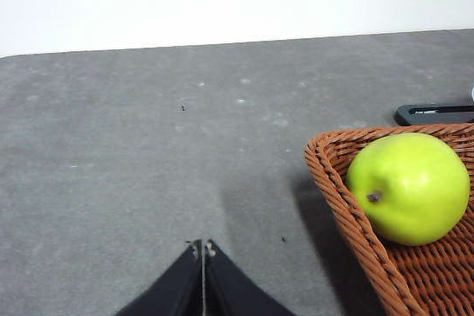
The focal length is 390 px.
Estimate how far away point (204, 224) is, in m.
0.314
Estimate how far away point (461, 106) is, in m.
0.462
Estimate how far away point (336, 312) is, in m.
0.244
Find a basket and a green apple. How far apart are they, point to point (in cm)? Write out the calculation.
Basket: at (353, 216), depth: about 22.2 cm
Green apple: at (409, 187), depth: about 23.0 cm
Offset in the image plane: about 3.9 cm
Depth offset = 23.0 - 22.2 = 0.8 cm
Distance = sqrt(offset in the image plane^2 + depth offset^2) = sqrt(3.9^2 + 0.8^2) = 4.0 cm
